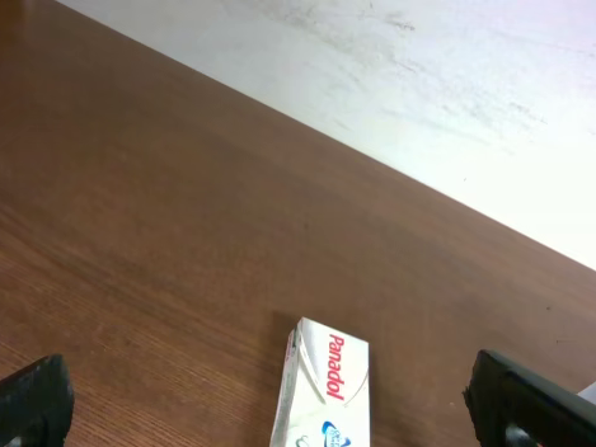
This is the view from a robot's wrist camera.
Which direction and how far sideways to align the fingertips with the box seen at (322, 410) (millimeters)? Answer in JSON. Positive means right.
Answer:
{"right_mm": 28}
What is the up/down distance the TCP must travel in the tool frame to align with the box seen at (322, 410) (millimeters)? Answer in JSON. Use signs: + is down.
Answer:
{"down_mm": 123}
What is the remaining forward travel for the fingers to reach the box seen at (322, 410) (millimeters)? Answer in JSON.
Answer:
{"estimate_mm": 93}
